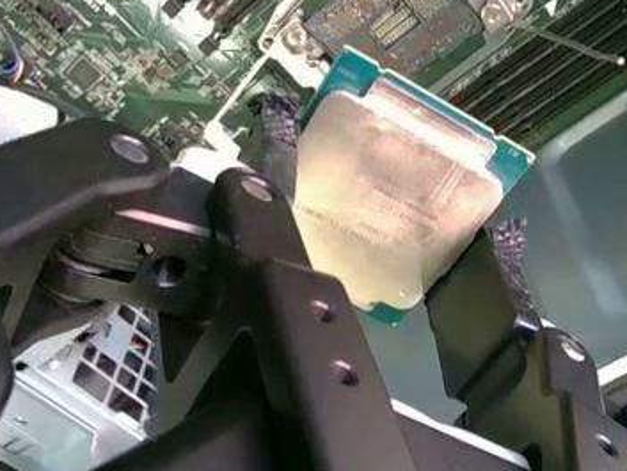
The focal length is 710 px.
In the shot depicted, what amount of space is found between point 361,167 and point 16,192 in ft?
0.23

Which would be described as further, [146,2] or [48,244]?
[146,2]

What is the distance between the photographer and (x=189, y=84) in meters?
0.33

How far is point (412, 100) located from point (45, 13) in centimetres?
22.7

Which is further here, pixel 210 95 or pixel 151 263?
pixel 210 95

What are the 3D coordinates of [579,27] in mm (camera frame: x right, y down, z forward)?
(113, -88, 299)

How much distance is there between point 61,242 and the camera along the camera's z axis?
0.329ft

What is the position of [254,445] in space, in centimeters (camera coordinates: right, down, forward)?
(-0.6, 2.2, 7.3)

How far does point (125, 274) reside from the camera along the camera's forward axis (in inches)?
4.17

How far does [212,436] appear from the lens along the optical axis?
0.07 m

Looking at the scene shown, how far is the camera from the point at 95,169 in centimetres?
9.6

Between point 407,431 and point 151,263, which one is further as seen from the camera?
point 151,263

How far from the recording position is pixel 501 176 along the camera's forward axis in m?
0.14

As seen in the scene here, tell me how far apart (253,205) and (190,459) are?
0.160ft

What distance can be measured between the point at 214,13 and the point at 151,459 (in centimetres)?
26.3

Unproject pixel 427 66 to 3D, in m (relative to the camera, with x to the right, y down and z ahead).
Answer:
(0.050, -0.075, 0.314)

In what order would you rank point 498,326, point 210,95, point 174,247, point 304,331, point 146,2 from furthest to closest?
point 210,95 > point 146,2 > point 498,326 > point 174,247 > point 304,331

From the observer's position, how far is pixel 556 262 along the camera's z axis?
0.27 meters

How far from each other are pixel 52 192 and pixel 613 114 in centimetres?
28.9

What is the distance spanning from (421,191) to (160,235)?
0.184 feet

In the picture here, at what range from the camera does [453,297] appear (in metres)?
0.15

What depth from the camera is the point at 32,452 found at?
348mm

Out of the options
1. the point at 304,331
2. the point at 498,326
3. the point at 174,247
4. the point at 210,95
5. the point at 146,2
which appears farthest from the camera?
the point at 210,95
